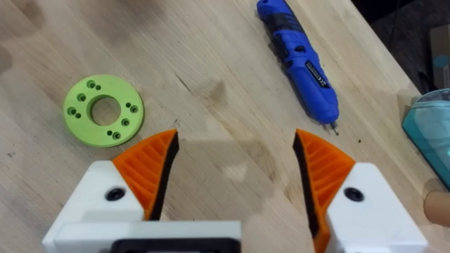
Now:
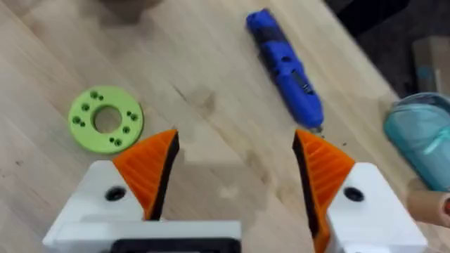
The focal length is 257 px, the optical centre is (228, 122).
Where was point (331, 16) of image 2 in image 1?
[350, 1]
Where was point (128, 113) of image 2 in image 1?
[127, 105]
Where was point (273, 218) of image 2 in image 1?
[280, 218]
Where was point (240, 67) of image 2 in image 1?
[249, 55]
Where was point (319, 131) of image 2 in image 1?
[333, 127]
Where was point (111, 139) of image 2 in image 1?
[109, 132]
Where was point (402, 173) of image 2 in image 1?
[419, 173]
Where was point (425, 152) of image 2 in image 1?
[447, 152]
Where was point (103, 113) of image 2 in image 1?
[100, 103]
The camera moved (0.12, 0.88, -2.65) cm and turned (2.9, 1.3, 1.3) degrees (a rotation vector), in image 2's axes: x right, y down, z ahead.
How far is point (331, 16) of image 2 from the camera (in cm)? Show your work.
In image 1: (350, 1)
Lens distortion: small
Corrected for the turn = (350, 1) rotated by (-2.9, -1.3, -1.3) degrees = (338, 15)
Shift in x = 338 − 331 = 7 px, too small to triangulate
Depth ≈ 46.1 cm
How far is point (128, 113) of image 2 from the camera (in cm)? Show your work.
In image 1: (127, 105)
Lens distortion: small
Corrected for the turn = (127, 105) rotated by (-2.9, -1.3, -1.3) degrees = (120, 120)
Shift in x = 120 − 128 = -8 px, too small to triangulate
Depth ≈ 34.2 cm
